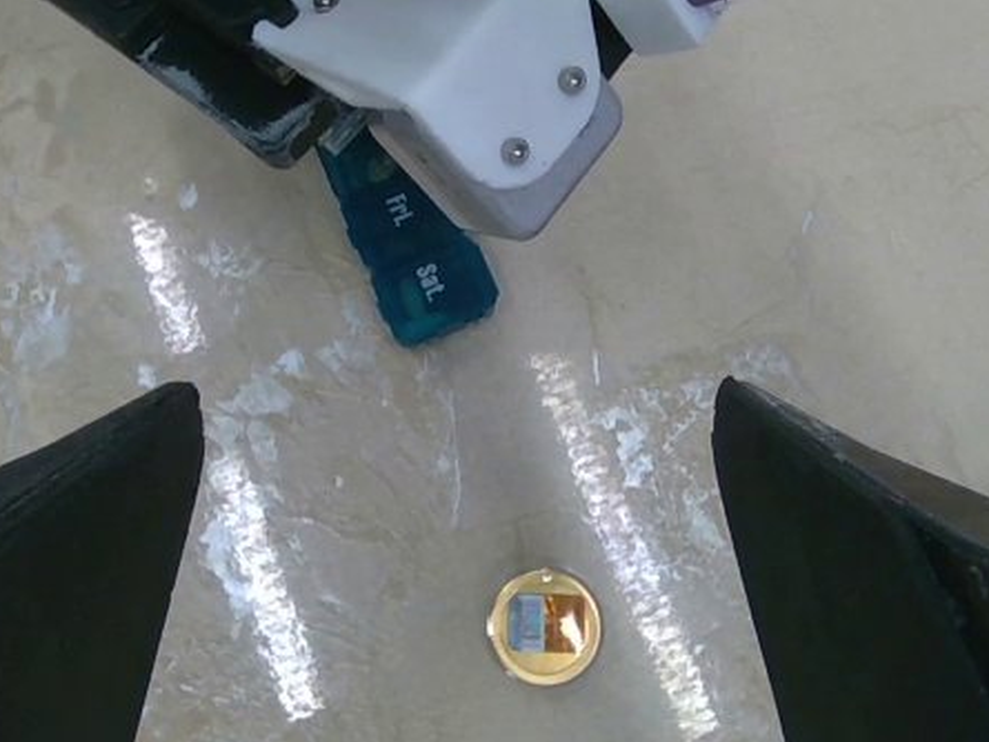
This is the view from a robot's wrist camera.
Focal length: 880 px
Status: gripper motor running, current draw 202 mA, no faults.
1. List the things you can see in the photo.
I can see a teal pill organizer, a round gold object, a white and black robot part, and two dark gripper fingers over a worn beige surface.
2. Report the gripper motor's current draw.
202 mA
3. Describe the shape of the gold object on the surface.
Round, like a disc
4. Sideways adjustment for the small gold cap at (541, 627)?
Right by 1.1 inches
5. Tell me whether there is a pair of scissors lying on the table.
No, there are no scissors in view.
